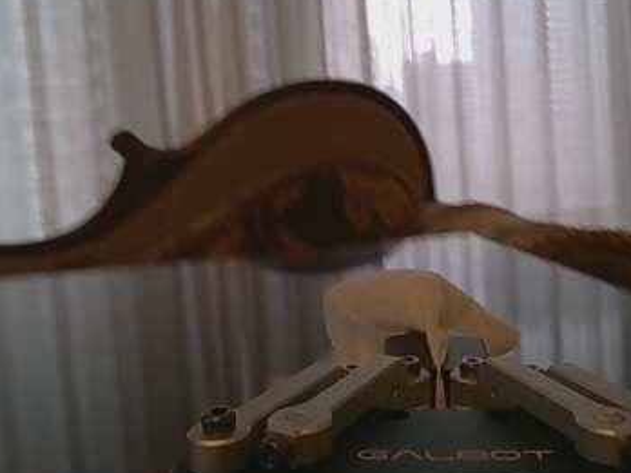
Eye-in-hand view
Operator: Work out which of the spot at pixel (184, 183) and the spot at pixel (577, 29) is closer to the camera.
Robot: the spot at pixel (184, 183)
Operator: does the camera sit more than 3 ft from the spot at pixel (176, 55)
True or false?
Robot: true
Operator: What is the depth value of the spot at pixel (492, 129)? [feet]
Robot: ~8.3 ft
Operator: Which is closer: the spot at pixel (519, 127), the spot at pixel (160, 232)?
Robot: the spot at pixel (160, 232)
Operator: If I'm looking through this camera, how far away is the spot at pixel (93, 11)? [feet]
Robot: ~7.6 ft
